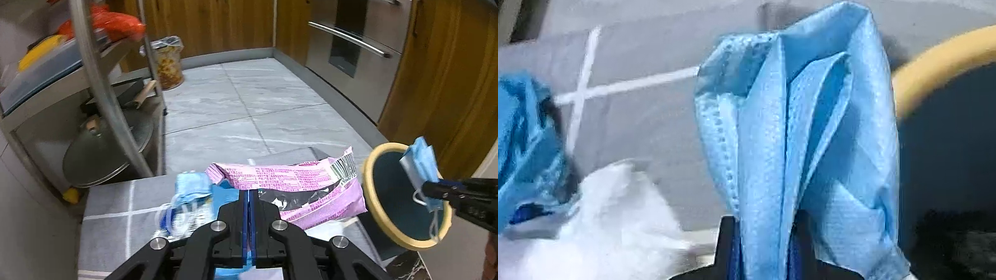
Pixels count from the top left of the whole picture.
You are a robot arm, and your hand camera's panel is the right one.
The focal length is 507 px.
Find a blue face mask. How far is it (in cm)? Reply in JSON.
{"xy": [807, 133], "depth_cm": 12.3}
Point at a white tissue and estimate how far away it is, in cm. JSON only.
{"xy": [602, 248], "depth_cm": 25.3}
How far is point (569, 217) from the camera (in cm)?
26.5
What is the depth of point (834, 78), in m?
0.133
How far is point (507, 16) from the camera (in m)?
0.646
